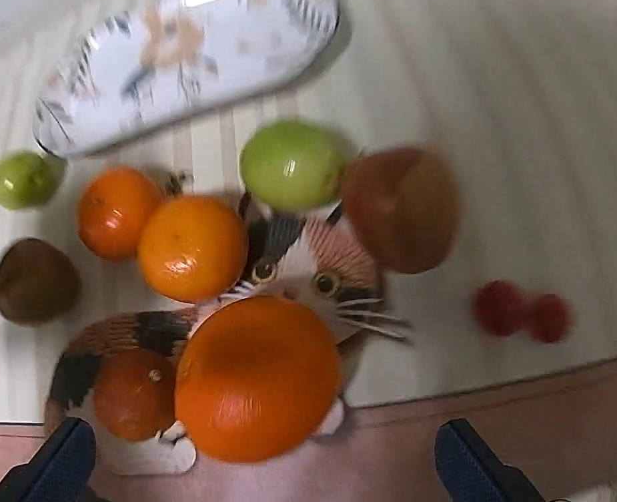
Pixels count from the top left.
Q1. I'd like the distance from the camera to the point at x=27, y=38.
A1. 39.7 centimeters.

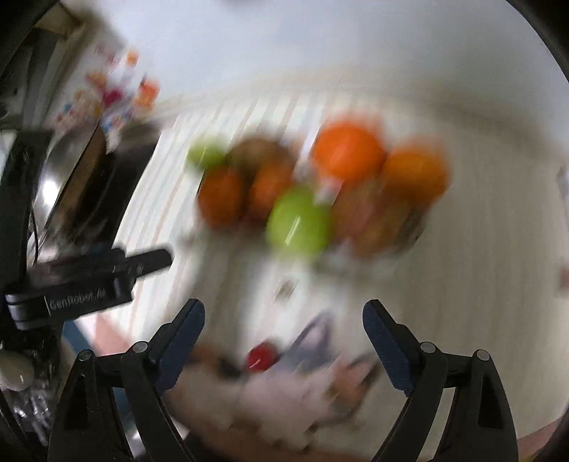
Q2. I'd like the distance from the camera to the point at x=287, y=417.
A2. 18.2 centimeters.

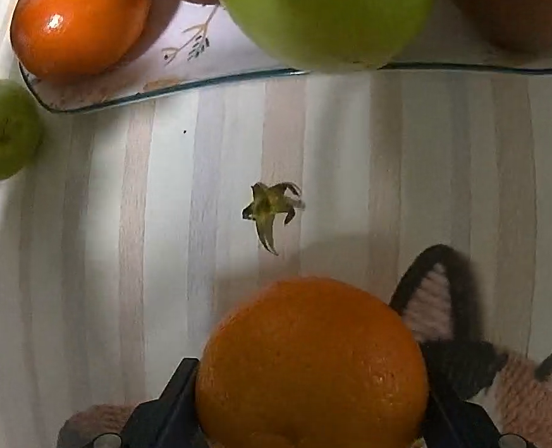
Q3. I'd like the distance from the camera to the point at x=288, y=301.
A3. 9.6 centimeters.

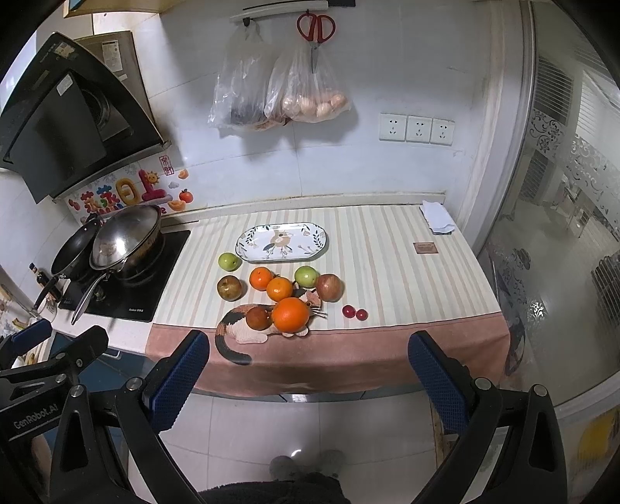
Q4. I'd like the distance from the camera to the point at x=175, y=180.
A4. 76.4 centimeters.

